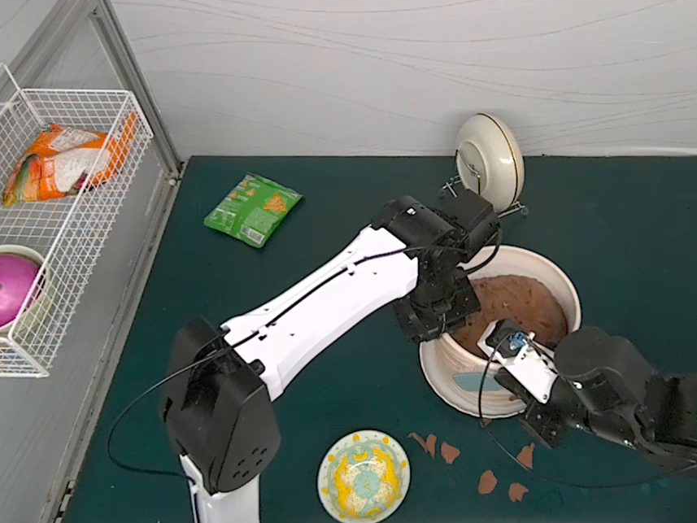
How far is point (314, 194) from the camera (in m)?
1.164
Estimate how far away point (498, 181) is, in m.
1.013
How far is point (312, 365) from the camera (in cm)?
52.0
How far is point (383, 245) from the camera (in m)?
0.561
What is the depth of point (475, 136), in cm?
102.3
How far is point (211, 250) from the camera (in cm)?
109.9
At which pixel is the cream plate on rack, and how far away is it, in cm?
(488, 157), 101.1 cm
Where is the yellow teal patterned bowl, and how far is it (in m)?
(363, 476), 0.827 m
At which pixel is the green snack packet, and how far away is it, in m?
(254, 207), 1.120 m
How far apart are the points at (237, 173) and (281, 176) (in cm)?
9.2
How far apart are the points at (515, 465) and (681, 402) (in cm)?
38.6
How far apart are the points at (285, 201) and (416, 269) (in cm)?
63.5
